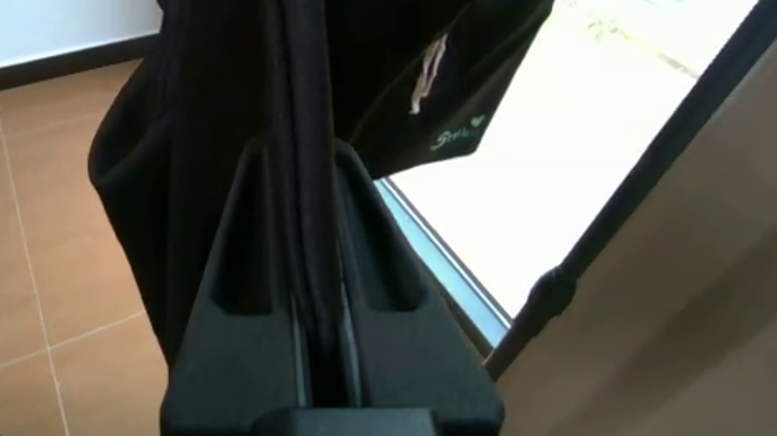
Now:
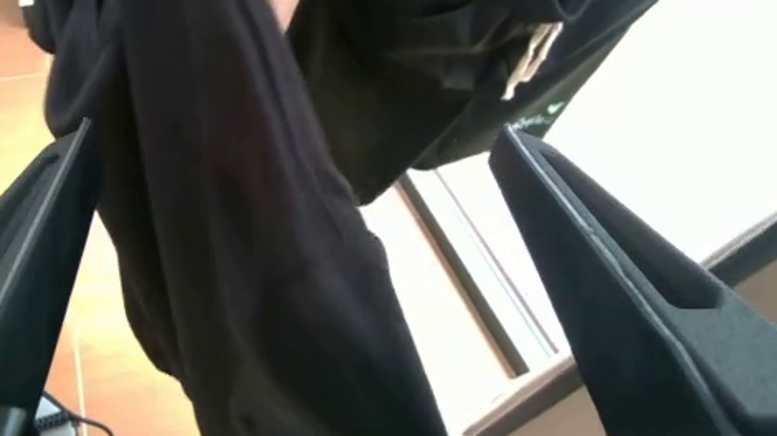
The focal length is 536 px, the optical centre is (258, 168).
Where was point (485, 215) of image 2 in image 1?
[439, 213]
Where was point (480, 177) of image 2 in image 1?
[430, 178]
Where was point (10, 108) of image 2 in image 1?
out of view
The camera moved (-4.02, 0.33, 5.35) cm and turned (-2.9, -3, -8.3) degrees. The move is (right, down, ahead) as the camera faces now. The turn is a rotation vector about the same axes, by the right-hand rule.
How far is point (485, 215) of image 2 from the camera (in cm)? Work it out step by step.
In image 1: (439, 213)
Lens distortion: small
With the camera's turn undone = (439, 213) rotated by (2.9, 3, 8.3) degrees = (463, 215)
Parallax in x = 463 - 485 = -22 px
Pixels from centre = 463 - 258 = 205 px
Depth = (focal length * move right - pixels from centre * move ahead) / parallax = (536 * (-4.02) - 205 * 5.35) / (-22) = (-2154.72 - 1096.75) / (-22) = -3251.47 / (-22) = 147.8 cm
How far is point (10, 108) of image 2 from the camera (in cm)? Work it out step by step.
In image 1: out of view, so can't triangulate
Depth by eye ≈ 163.5 cm
